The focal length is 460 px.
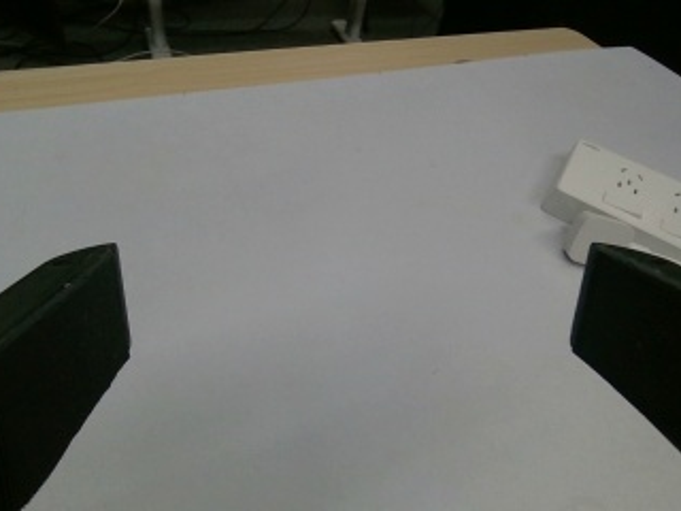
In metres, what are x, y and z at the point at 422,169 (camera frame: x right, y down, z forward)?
(0.067, -0.072, 0.388)

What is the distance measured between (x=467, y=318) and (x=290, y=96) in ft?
0.847

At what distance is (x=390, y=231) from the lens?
336 millimetres

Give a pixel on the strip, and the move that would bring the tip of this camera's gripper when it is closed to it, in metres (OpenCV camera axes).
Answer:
(677, 209), offset (0.259, -0.038, 0.259)

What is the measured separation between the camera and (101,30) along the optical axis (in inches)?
62.69

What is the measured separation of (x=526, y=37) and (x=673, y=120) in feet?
0.731

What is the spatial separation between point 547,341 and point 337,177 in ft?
0.618

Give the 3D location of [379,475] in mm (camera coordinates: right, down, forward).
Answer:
(19, 108, 226)

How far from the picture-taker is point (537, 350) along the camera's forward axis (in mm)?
291

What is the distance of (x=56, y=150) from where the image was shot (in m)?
0.329

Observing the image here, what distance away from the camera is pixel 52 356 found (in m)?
0.065

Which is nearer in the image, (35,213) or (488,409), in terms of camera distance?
(488,409)

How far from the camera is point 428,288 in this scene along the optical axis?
0.307 meters

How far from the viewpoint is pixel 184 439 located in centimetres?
22.1

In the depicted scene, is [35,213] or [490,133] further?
[490,133]

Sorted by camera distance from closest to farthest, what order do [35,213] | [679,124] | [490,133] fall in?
[35,213] → [490,133] → [679,124]

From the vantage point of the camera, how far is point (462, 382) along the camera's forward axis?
0.877 ft

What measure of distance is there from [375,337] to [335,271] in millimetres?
53
